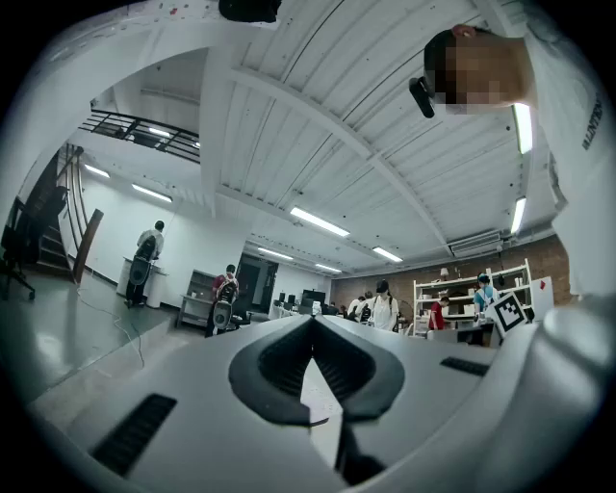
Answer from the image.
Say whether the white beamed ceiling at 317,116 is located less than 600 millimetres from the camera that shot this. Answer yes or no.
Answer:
no
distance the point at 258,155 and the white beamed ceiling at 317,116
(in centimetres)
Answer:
about 110.8 centimetres
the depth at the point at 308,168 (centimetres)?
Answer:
about 200.4 centimetres
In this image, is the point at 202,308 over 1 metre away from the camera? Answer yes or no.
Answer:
yes
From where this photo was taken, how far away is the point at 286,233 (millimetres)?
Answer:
about 4060 millimetres
